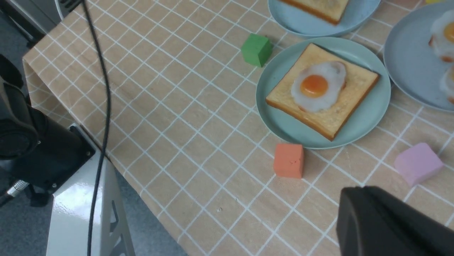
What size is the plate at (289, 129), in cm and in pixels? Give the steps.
Physical size ≈ 18.7 cm
Endpoints: (256, 93), (390, 93)
Size in pixels = 390 - 256 = 134 px
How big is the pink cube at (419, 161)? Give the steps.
Physical size ≈ 4.4 cm
Endpoints: (402, 175), (433, 152)
Size in pixels = √((433 - 402)² + (175 - 152)²) = 39 px
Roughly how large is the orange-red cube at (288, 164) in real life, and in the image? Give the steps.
Physical size ≈ 4.4 cm
Endpoints: (287, 177), (290, 144)
Size in pixels = √((290 - 287)² + (177 - 144)²) = 33 px
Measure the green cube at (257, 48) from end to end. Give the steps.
Physical size ≈ 4.9 cm
Endpoints: (248, 62), (265, 37)
Size in pixels = √((265 - 248)² + (62 - 37)²) = 30 px
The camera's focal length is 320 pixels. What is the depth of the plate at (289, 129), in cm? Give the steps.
Depth = focal length × physical size / size in pixels = 320 × 18.7 / 134 = 44.7 cm
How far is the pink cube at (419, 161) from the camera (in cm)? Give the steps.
Depth = focal length × physical size / size in pixels = 320 × 4.4 / 39 = 36.1 cm
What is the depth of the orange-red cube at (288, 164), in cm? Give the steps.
Depth = focal length × physical size / size in pixels = 320 × 4.4 / 33 = 42.7 cm
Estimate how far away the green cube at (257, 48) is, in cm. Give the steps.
Depth = focal length × physical size / size in pixels = 320 × 4.9 / 30 = 52.3 cm
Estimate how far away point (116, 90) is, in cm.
60.0
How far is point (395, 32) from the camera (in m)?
0.478
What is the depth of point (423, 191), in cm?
38.9
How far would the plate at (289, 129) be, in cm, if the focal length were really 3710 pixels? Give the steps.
Depth = focal length × physical size / size in pixels = 3710 × 18.7 / 134 = 517.7 cm
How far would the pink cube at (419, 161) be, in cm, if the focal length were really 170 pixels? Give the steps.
Depth = focal length × physical size / size in pixels = 170 × 4.4 / 39 = 19.2 cm
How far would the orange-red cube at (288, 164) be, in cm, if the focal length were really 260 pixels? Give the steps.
Depth = focal length × physical size / size in pixels = 260 × 4.4 / 33 = 34.7 cm
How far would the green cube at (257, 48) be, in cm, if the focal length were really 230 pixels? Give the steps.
Depth = focal length × physical size / size in pixels = 230 × 4.9 / 30 = 37.6 cm
